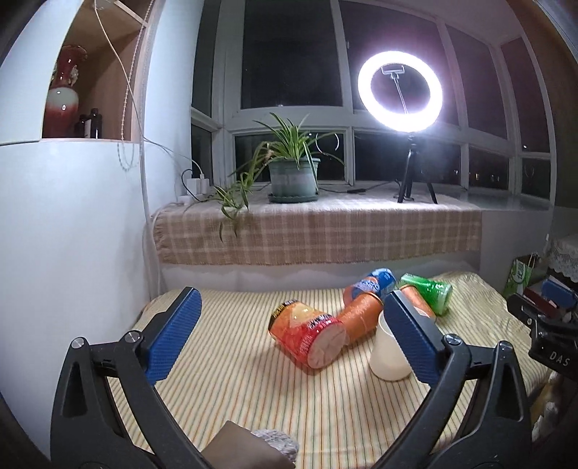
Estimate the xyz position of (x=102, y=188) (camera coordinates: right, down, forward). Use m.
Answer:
(-0.383, -0.082, 0.326)

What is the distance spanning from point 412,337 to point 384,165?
131.1 cm

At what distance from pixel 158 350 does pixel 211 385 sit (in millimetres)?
259

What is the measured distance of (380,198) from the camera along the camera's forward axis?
640 mm

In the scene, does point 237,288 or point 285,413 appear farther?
point 237,288

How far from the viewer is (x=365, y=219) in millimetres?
489

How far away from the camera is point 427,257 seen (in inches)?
20.29

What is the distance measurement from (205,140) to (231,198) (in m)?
0.770

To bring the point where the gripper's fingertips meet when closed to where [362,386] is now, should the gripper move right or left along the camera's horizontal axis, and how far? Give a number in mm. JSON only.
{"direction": "right", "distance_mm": 99}

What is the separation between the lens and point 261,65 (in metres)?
1.054

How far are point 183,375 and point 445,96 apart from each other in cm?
187.0

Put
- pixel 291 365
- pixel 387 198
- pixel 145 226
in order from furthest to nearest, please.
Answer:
pixel 387 198
pixel 145 226
pixel 291 365

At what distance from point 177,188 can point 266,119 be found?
70.9 centimetres

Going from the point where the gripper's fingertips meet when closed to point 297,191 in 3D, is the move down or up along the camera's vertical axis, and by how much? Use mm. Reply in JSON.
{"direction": "up", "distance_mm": 131}

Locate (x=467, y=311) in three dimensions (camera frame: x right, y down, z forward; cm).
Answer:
(37.2, 17.5, 33.2)

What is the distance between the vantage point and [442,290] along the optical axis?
345mm

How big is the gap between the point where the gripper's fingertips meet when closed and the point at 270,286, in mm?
426

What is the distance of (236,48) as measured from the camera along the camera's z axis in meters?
0.982

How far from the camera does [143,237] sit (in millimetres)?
481

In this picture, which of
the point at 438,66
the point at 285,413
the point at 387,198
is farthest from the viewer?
the point at 438,66

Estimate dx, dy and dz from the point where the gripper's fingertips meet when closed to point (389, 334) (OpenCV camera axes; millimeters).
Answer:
(120, 92, 96)

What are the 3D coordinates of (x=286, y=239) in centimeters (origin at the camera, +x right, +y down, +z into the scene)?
(-0.9, 2.4, 50.4)

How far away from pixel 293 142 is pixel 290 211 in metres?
0.197

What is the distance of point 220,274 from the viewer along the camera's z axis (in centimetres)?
53.6

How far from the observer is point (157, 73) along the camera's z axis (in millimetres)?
436

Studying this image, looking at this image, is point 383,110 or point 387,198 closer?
point 383,110

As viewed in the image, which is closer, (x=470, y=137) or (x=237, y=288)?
(x=237, y=288)
